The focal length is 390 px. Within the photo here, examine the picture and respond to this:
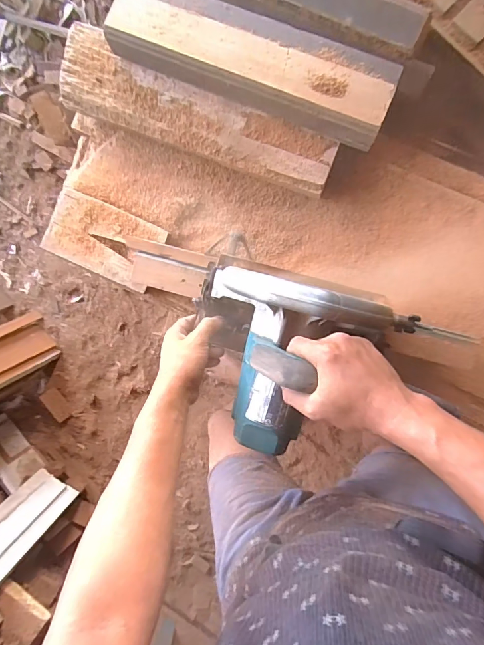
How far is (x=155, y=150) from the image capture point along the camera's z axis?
681 mm

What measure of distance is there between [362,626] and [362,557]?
3.21 inches

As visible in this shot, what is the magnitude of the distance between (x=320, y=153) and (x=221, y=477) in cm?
55.2

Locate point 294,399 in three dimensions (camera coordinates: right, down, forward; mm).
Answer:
(56, 82, 416)

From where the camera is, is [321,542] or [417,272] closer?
[321,542]

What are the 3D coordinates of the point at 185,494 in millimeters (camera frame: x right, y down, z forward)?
(-193, 590, 1353)

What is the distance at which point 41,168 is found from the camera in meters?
1.301

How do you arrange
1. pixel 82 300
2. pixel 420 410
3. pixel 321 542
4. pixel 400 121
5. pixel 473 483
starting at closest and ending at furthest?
pixel 473 483, pixel 420 410, pixel 321 542, pixel 400 121, pixel 82 300

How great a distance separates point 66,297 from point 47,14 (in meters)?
0.861

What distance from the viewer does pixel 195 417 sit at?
4.404 ft

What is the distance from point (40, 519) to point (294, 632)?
114.4 centimetres

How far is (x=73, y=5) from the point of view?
119.2cm

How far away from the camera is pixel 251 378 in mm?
486

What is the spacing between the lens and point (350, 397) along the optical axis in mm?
366

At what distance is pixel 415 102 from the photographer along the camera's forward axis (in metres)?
0.613

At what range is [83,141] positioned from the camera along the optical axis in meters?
0.729

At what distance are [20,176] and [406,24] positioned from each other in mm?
1249

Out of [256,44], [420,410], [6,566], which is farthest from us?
[6,566]

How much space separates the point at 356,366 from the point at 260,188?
0.398 m

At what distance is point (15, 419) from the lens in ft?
4.578

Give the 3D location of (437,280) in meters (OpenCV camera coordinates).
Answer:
(0.319, -0.069, 0.641)

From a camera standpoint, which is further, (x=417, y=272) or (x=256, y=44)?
(x=417, y=272)
